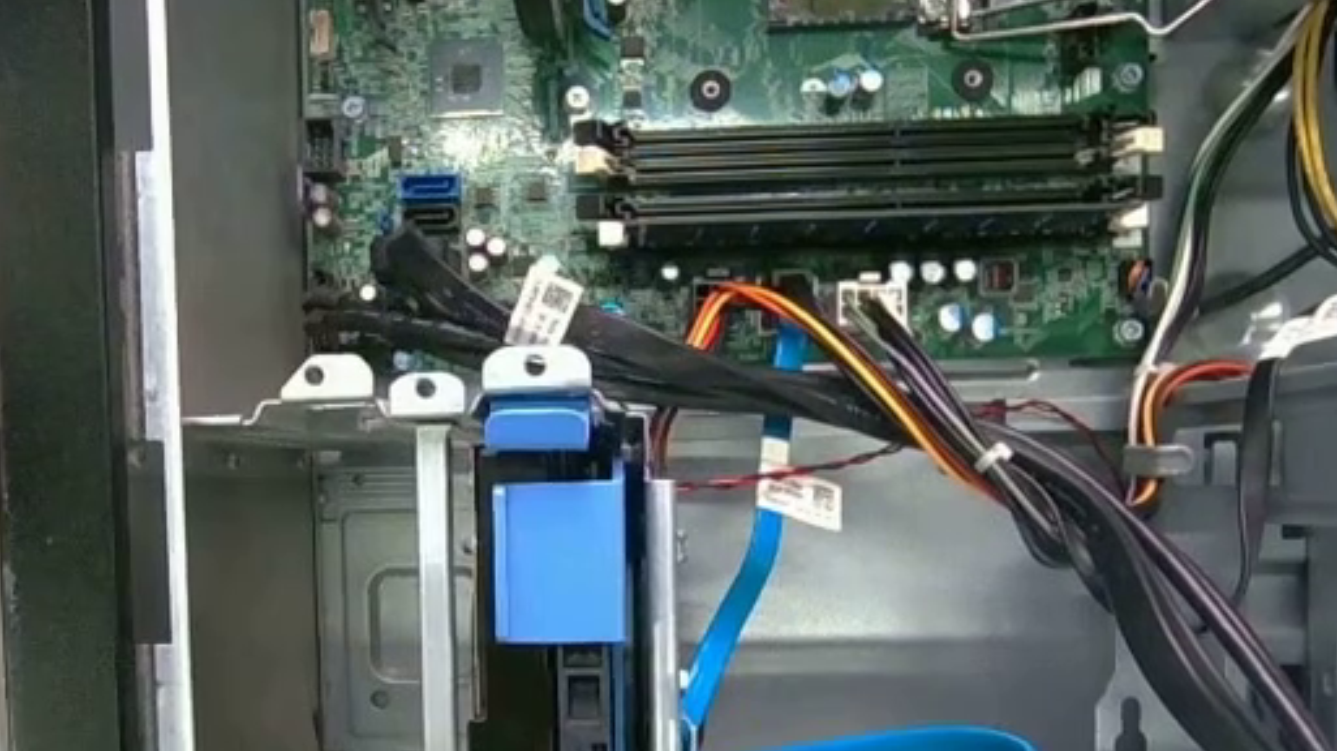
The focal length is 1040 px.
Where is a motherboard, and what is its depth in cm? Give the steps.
Pixel: (676, 92)
Edges: (306, 122), (1150, 122)
Size in pixels = 1150 − 306 = 844 px
True size ≈ 23.8 cm
Distance = focal length × true size ÷ size in pixels = 1040 × 23.8 ÷ 844 = 29.3 cm
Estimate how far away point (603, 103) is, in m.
0.304
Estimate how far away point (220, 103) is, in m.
0.235
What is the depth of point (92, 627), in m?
0.157
